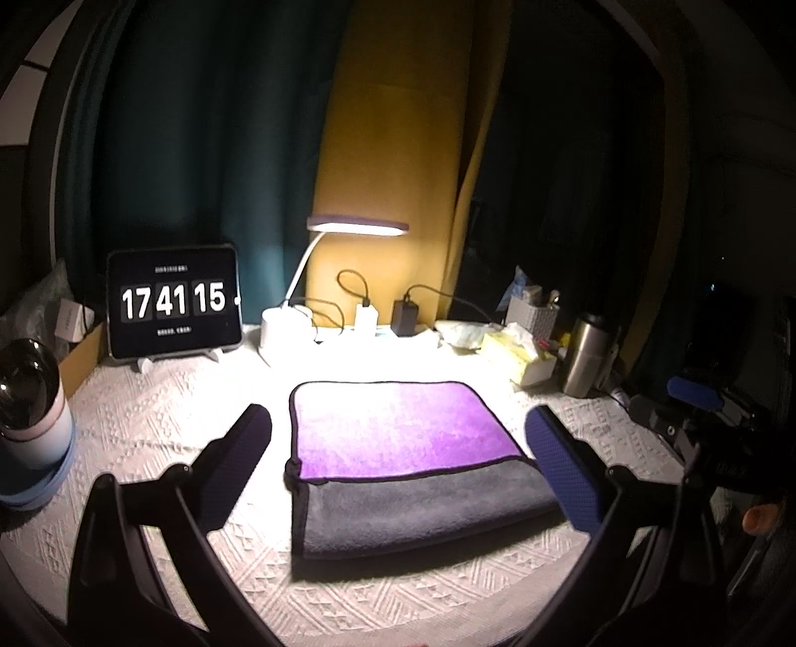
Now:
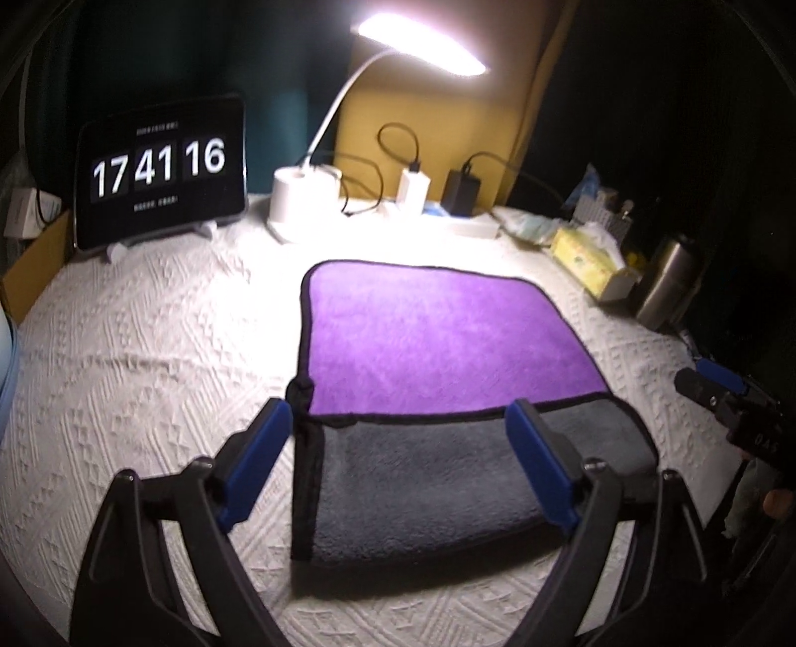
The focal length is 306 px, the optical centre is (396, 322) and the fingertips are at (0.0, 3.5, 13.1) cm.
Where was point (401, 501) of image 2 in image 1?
[355, 522]
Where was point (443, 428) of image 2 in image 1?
[382, 485]
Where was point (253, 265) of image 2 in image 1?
[251, 381]
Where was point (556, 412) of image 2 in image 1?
[469, 472]
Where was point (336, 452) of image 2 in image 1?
[316, 498]
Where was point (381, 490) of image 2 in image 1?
[344, 517]
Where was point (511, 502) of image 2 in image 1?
[425, 523]
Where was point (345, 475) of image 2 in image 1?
[321, 510]
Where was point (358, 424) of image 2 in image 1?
[329, 482]
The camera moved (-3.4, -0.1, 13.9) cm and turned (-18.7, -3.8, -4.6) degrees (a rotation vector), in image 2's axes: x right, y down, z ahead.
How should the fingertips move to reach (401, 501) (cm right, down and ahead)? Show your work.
Match in image 1: (355, 522)
Lens distortion: too large to triangulate
Estimated depth: about 14.7 cm
Right of the camera: about 0.3 cm
Down from the camera: about 9.9 cm
From the fingertips = (right, down, depth) - fingertips = (0.3, 9.9, 14.7) - (0.0, 3.5, 13.1) = (0.3, 6.4, 1.6) cm
If I closed now, would that point be between the fingertips? no
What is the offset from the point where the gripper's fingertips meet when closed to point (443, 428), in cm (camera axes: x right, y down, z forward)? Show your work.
Match in image 1: (382, 485)
Lens distortion: too large to triangulate
Estimated depth: about 19.5 cm
Right of the camera: about 3.2 cm
Down from the camera: about 7.2 cm
From the fingertips = (right, down, depth) - fingertips = (3.2, 7.2, 19.5) - (0.0, 3.5, 13.1) = (3.2, 3.7, 6.4) cm
If I closed now, would that point be between the fingertips? no
